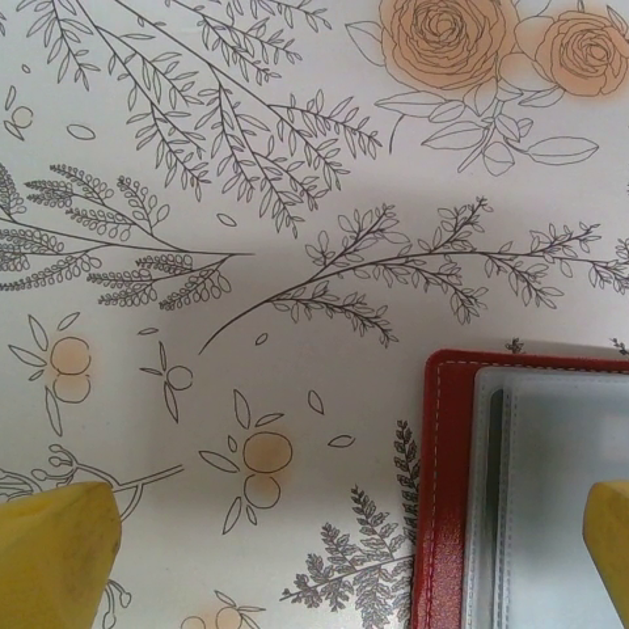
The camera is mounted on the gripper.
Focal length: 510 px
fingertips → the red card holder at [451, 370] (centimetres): 5
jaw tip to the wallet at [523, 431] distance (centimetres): 6
